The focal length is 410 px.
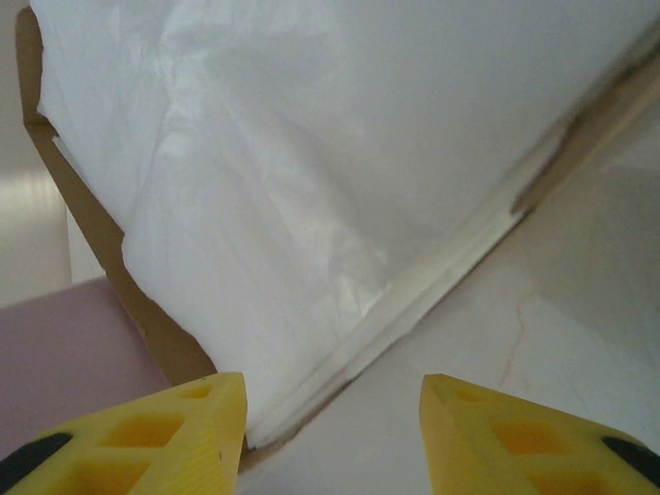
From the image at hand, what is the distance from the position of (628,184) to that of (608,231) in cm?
1.1

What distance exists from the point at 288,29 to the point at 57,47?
14.7 centimetres

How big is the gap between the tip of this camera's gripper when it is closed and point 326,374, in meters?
0.028

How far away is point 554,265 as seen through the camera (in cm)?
10.4

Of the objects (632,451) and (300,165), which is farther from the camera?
(300,165)

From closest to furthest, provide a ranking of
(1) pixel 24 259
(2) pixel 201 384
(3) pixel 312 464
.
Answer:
1. (2) pixel 201 384
2. (3) pixel 312 464
3. (1) pixel 24 259

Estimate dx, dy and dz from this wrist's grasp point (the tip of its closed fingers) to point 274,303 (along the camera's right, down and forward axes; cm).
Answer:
(-1.7, -1.7, 2.9)

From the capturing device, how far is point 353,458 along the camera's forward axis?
187 millimetres

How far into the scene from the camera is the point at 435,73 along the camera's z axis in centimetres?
6.9

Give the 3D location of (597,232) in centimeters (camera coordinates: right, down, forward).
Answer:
(6.4, -0.4, 9.5)

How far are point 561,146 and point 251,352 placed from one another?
4.35 inches

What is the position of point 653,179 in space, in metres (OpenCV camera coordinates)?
(0.069, -0.014, 0.085)

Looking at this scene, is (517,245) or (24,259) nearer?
(517,245)

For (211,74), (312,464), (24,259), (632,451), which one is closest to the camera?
(632,451)

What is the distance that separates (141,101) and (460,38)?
0.376ft

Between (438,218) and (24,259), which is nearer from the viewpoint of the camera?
(438,218)

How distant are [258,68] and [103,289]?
0.475ft

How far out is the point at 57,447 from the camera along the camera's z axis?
0.061m

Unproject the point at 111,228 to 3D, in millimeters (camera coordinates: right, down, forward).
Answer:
(-105, -9, 196)

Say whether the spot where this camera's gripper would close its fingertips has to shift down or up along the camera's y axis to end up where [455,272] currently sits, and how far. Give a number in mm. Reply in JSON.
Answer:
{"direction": "up", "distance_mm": 28}

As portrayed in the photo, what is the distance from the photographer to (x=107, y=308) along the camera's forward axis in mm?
181

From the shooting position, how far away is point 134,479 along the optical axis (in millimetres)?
59

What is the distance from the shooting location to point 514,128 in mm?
63

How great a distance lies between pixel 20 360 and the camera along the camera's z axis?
0.501ft

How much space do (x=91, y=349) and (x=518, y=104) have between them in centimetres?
17.6

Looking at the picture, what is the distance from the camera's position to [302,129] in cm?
9.4

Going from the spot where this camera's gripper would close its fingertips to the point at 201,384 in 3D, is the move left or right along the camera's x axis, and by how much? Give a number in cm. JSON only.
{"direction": "left", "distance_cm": 2.7}
